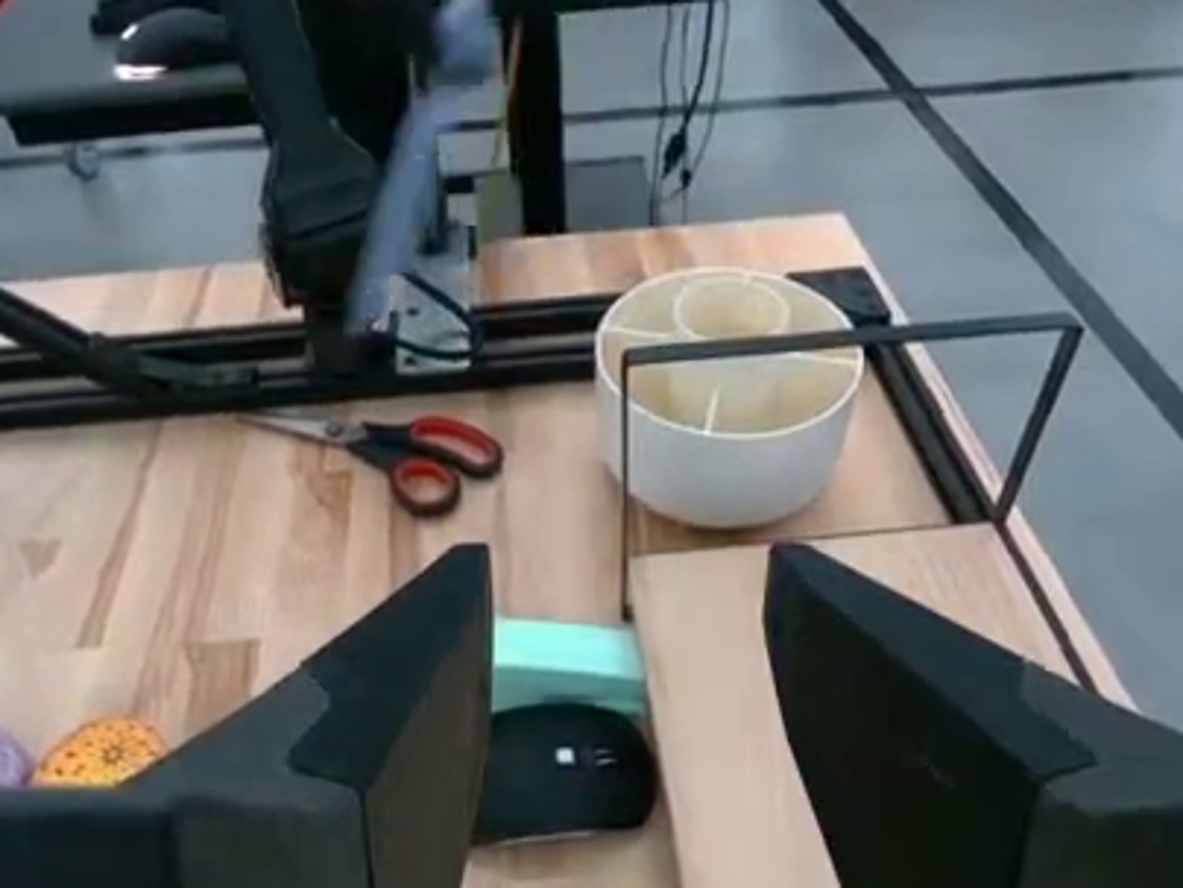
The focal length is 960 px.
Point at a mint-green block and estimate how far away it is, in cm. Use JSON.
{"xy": [563, 660], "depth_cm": 45.4}
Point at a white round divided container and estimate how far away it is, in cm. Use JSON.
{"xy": [751, 458], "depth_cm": 51.5}
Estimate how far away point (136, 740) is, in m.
0.45
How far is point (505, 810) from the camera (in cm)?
42.2
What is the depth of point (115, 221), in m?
2.49
